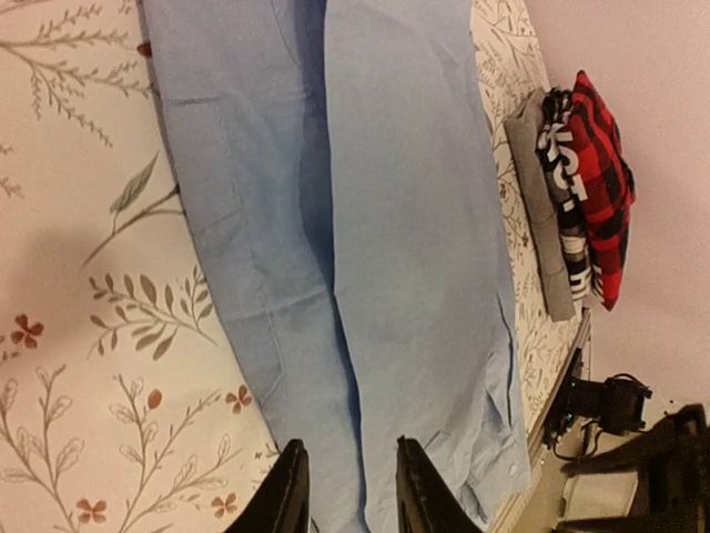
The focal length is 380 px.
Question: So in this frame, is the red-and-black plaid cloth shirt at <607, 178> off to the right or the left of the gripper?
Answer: right

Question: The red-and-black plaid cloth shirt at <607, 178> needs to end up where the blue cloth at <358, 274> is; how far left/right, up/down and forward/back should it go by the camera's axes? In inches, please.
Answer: left: 10.9, down: 3.9 and back: 6.4

